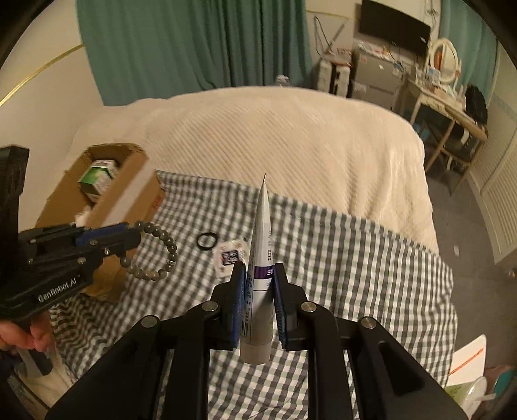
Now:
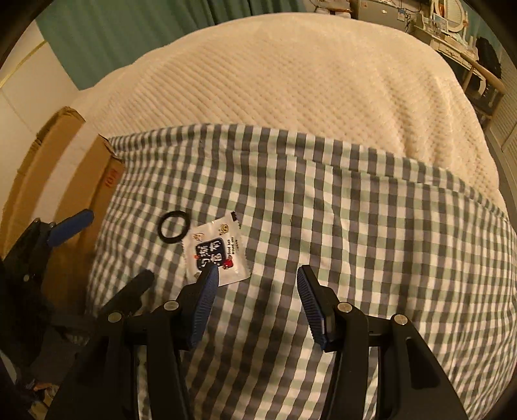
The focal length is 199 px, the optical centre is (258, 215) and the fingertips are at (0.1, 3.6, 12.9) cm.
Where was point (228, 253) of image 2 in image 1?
[241, 258]
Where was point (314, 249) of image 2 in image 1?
[285, 259]
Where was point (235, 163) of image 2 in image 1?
[247, 210]
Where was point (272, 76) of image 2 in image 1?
[273, 154]
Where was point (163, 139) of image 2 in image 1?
[200, 185]
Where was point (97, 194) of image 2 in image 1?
[148, 212]
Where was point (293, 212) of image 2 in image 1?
[276, 240]
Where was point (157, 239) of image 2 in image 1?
[195, 247]
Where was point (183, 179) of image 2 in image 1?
[214, 214]
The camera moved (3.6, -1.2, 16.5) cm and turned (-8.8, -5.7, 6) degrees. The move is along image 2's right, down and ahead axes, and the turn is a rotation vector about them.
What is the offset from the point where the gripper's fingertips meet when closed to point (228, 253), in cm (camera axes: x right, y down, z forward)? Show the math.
Same point in image 1: (241, 258)
Lens distortion: small
Corrected for the turn = (241, 258) rotated by (8.8, 5.7, -6) degrees = (264, 227)
Disparity in x = 264 - 228 = 36 px
Pixels from centre = 264 - 258 = 6 px
Depth = (focal length * move right - pixels from centre * move ahead) / disparity = (199 * 3.6 - 6 * 16.5) / 36 = (716.4 - 99) / 36 = 617.4 / 36 = 17.1 cm
Right of the camera = (x - centre x) * depth / focal length = (228 - 258) * 17.1 / 199 = -2.6 cm
Down from the camera = (y - centre y) * depth / focal length = (253 - 215) * 17.1 / 199 = 3.3 cm
From the fingertips = (right, down, depth) - fingertips = (-2.6, 3.3, 17.1) - (0.1, 3.6, 12.9) = (-2.7, -0.3, 4.2) cm
If I closed now, would that point be between the fingertips? no
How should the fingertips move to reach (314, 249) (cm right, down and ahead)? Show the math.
Same point in image 1: (285, 259)
Lens distortion: too large to triangulate
Depth: about 16.9 cm
Right of the camera: about 4.9 cm
Down from the camera: about 3.0 cm
From the fingertips = (right, down, depth) - fingertips = (4.9, 3.0, 16.9) - (0.1, 3.6, 12.9) = (4.8, -0.6, 4.0) cm
If I closed now, would that point be between the fingertips? no
